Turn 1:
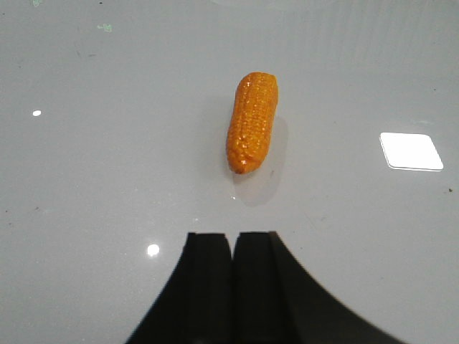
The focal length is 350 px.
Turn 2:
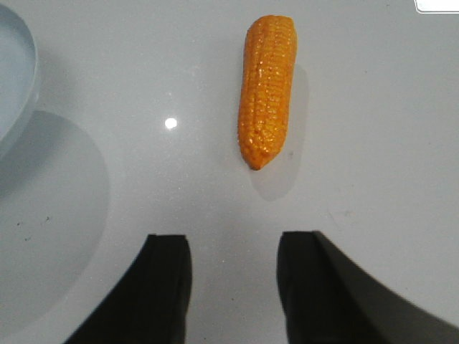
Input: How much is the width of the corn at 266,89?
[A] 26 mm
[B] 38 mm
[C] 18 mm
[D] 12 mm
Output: [B]
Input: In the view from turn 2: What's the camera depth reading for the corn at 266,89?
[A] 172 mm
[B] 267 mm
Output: [B]
